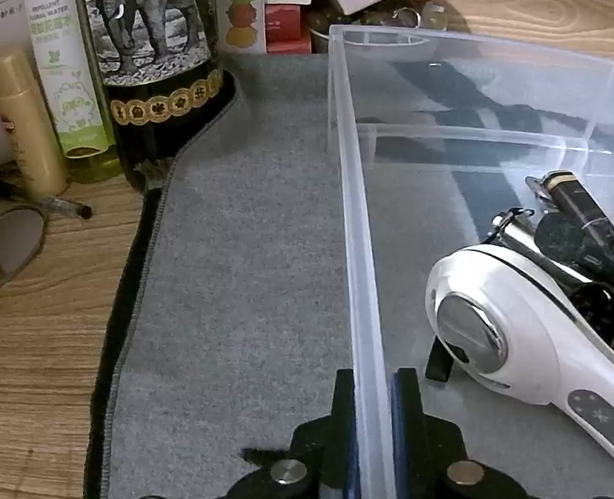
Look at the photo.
Is point <163, 308> more distant from the camera than 90mm? Write 1 for yes and 0 for no.
Answer: 1
Is point <374, 24> more distant from the camera than 170mm? Write 1 for yes and 0 for no.
Answer: 1
Is point <95, 220> more distant from the camera than 500mm? Write 1 for yes and 0 for no.
Answer: 0
Is point <404, 227> more distant from the camera than 100mm? Write 1 for yes and 0 for no.
Answer: 1
Is point <600, 414> more distant from the camera than 200mm? Write 1 for yes and 0 for no.
Answer: 0
Is point <51, 89> more distant from the camera than 300mm? Write 1 for yes and 0 for no.
Answer: 0
Camera-to-point <471, 477> range? Roughly is fine.
Answer: around 69mm
If you stretched a string from point <95, 220> straight to point <471, 477>, how long would it be? Roughly is fine.
Answer: around 242mm
